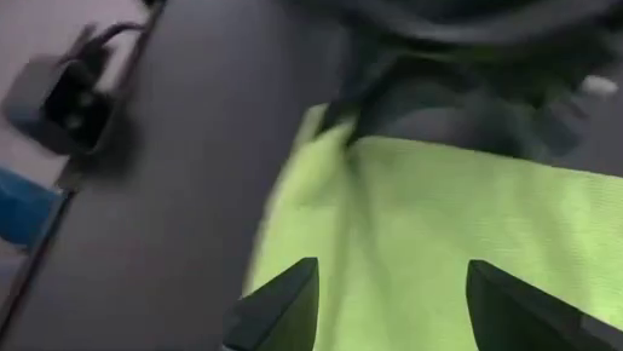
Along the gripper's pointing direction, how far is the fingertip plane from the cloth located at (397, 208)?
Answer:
About 0.113 m, forward only.
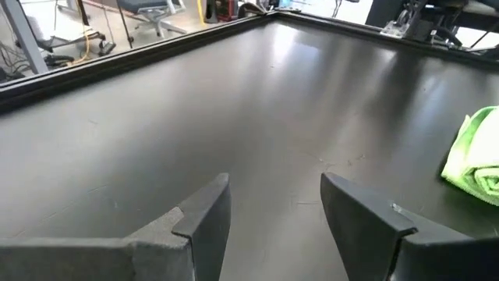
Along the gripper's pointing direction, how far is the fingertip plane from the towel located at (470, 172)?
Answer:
About 0.122 m, forward only.
